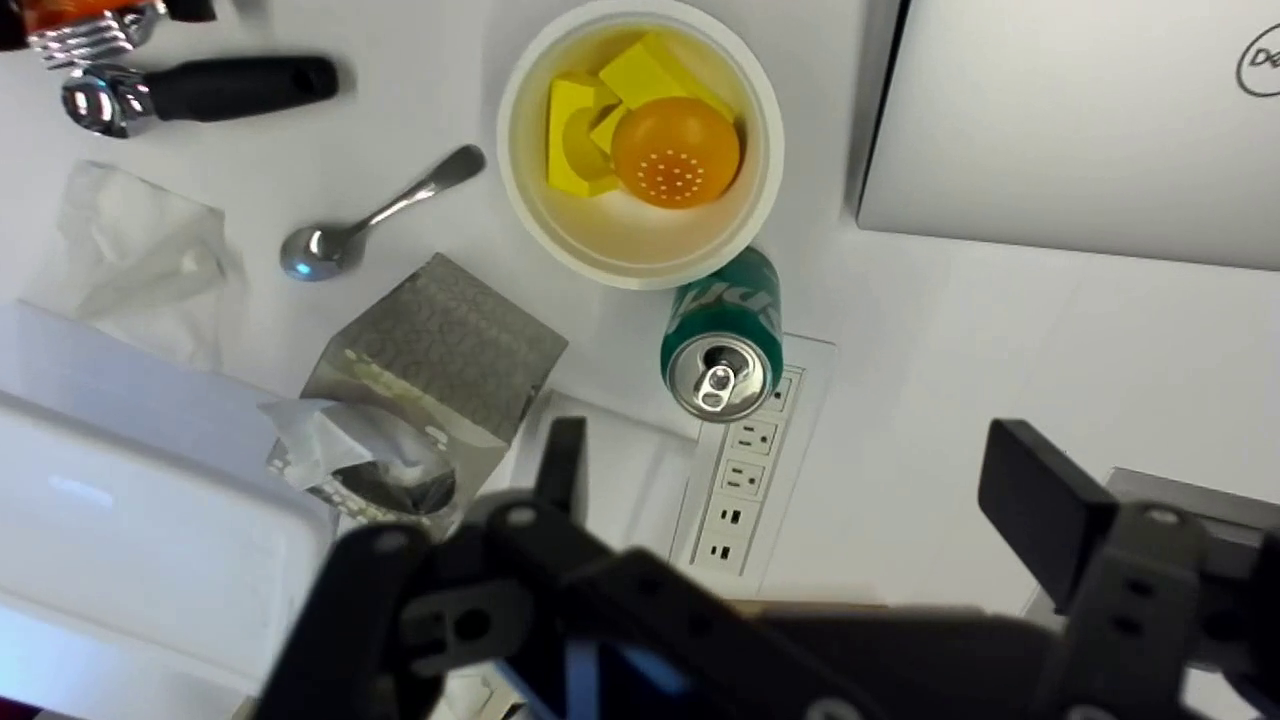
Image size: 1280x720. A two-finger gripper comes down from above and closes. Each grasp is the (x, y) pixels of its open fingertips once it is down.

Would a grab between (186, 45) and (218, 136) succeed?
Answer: Yes

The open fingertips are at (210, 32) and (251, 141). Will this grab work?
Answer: Yes

